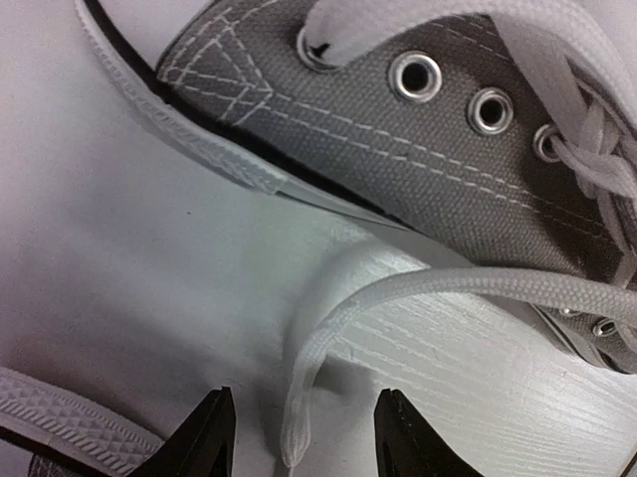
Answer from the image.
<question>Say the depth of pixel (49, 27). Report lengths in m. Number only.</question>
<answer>0.082</answer>
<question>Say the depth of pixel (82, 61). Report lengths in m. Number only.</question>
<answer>0.085</answer>
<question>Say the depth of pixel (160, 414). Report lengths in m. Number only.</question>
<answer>0.095</answer>
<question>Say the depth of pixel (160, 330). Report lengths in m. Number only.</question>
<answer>0.093</answer>
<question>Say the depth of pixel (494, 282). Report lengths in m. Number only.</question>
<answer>0.062</answer>
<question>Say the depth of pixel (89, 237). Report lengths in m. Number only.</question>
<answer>0.089</answer>
